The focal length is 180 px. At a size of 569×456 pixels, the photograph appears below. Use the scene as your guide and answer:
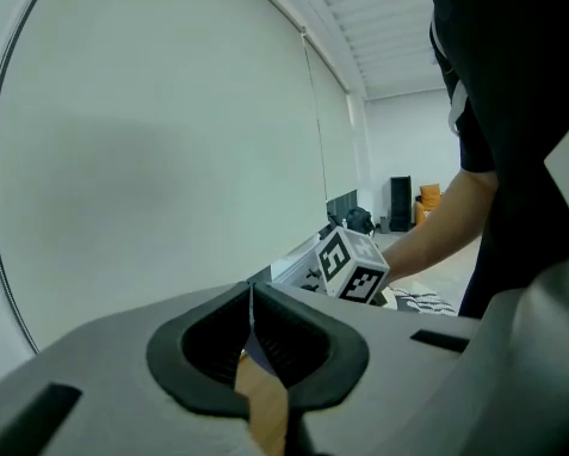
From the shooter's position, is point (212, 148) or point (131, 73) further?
point (212, 148)

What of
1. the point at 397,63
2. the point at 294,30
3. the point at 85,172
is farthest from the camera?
the point at 397,63

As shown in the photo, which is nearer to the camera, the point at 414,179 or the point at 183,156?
the point at 183,156

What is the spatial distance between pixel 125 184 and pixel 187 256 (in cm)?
21.5

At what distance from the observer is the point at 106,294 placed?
0.248 meters

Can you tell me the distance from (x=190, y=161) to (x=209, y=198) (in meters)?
0.106

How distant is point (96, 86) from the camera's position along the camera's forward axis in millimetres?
157

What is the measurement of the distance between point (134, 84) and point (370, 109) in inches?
135.50

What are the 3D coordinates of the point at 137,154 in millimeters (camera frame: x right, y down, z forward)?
(-291, -140, 265)

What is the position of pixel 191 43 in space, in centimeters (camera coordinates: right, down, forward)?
(-23.8, -50.6, 29.3)

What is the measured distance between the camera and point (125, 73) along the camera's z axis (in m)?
0.194

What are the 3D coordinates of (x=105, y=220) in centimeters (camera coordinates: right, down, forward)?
(-32.5, 0.0, 23.5)

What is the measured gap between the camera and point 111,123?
20.7 centimetres

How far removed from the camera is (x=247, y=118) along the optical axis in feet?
1.670

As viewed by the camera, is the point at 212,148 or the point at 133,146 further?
the point at 212,148

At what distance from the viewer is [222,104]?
0.420m

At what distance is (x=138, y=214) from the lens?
0.288 m

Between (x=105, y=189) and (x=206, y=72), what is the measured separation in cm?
41.7

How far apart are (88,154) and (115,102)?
122 mm

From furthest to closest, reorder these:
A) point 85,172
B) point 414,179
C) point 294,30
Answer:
point 414,179
point 294,30
point 85,172

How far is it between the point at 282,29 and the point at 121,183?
46.30 inches

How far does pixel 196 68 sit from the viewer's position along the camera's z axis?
327 mm

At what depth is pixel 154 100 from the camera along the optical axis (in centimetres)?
26.5
